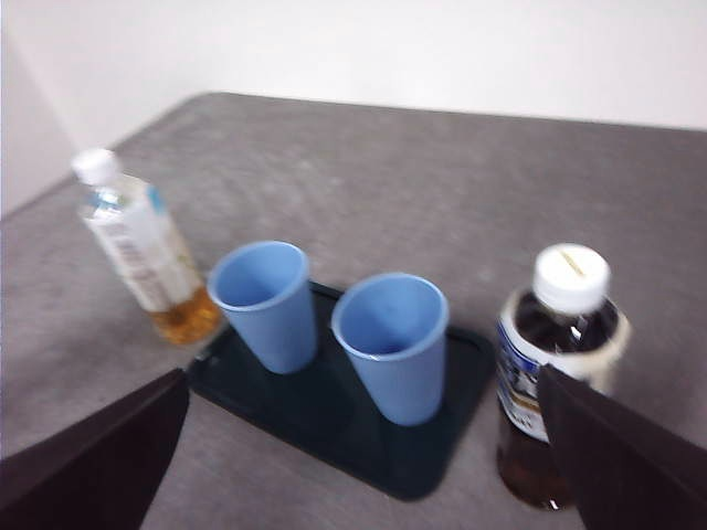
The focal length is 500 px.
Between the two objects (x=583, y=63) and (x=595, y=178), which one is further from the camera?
(x=583, y=63)

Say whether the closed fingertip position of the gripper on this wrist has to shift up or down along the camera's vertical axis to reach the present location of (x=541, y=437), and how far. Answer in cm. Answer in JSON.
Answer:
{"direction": "down", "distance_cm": 7.2}

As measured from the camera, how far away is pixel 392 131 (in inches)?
30.81

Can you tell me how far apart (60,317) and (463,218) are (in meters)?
0.495

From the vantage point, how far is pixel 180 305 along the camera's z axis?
49.2 centimetres

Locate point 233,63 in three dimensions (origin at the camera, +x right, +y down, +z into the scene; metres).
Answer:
(-0.248, -0.386, 0.964)

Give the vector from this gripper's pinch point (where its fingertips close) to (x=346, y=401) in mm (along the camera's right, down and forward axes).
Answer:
(-15, 91, 312)

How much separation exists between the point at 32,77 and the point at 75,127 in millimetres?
177

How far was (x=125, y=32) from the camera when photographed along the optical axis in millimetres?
1054

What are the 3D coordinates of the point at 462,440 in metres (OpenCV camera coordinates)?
(0.079, 0.140, 0.394)

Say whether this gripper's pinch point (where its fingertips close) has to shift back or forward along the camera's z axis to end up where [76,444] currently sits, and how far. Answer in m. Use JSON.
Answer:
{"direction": "back", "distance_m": 0.038}

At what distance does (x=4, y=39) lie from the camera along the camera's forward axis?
1071 millimetres

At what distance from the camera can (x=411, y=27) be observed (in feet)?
2.428

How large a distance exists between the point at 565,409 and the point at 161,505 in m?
0.393

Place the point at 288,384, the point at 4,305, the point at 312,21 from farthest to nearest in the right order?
1. the point at 312,21
2. the point at 4,305
3. the point at 288,384

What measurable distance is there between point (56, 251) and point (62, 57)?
0.768 meters

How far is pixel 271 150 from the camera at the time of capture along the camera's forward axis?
0.808 meters

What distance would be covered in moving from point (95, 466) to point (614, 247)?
1.728 feet

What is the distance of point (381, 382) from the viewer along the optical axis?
1.165ft

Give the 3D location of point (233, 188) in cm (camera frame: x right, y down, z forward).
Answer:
(-19.2, -11.2, 74.2)

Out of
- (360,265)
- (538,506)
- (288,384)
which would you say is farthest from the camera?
(360,265)

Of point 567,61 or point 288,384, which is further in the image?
point 567,61

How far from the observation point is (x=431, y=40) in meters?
0.737

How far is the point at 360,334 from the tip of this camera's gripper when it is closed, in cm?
27.6

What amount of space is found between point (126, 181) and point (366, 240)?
0.899 feet

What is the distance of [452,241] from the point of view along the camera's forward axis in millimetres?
568

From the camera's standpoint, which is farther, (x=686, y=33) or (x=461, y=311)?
(x=686, y=33)
